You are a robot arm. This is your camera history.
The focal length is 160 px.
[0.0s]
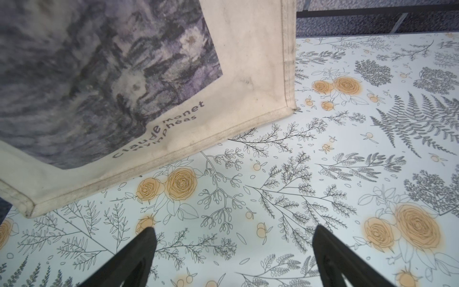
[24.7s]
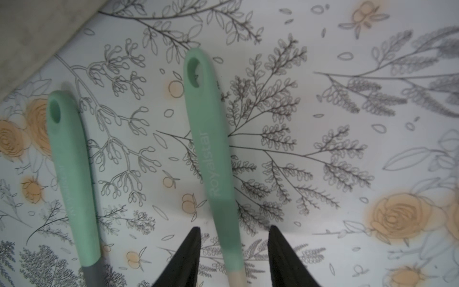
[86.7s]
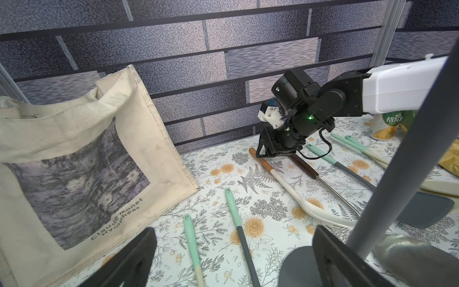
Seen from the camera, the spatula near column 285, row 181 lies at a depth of forty-three centimetres.
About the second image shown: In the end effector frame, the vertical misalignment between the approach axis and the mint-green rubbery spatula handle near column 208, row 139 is five centimetres up.
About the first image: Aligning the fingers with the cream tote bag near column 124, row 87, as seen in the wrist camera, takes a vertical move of seven centimetres up.
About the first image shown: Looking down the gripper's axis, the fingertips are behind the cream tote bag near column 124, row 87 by six centimetres.
